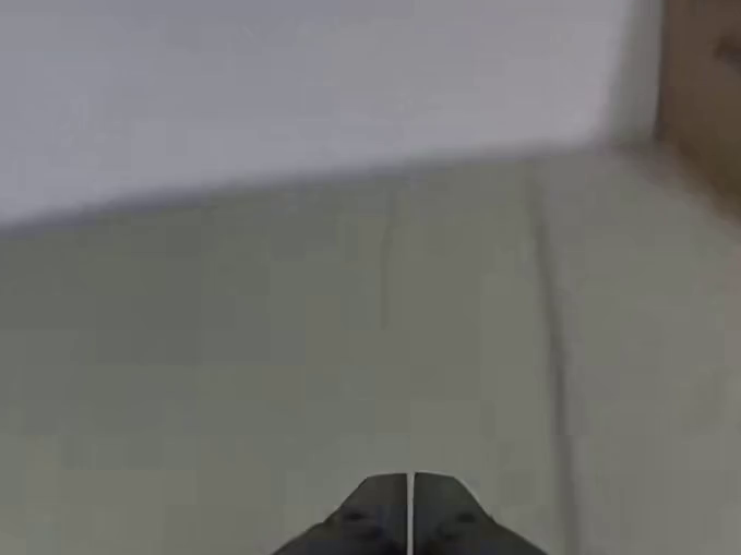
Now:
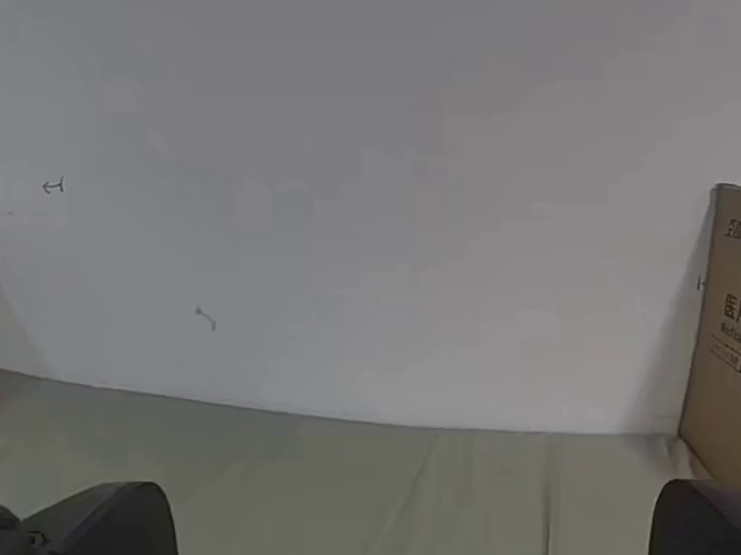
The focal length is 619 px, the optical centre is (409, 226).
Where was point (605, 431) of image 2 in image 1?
[582, 138]
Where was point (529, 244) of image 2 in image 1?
out of view
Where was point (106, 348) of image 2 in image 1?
[40, 170]
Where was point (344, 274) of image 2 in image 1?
[268, 16]
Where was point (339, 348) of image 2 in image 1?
[281, 98]
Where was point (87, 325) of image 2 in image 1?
[15, 153]
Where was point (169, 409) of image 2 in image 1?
[119, 212]
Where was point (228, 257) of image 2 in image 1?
[140, 32]
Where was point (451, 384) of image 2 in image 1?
[408, 112]
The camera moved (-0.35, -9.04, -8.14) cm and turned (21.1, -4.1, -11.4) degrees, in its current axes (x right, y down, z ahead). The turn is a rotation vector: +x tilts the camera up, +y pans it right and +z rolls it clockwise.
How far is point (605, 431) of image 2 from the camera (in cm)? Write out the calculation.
In image 1: (582, 138)
Lens distortion: too large to triangulate
Depth ≈ 112.7 cm
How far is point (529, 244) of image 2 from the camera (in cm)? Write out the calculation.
In image 1: out of view, so can't triangulate
Depth ≈ 109.1 cm
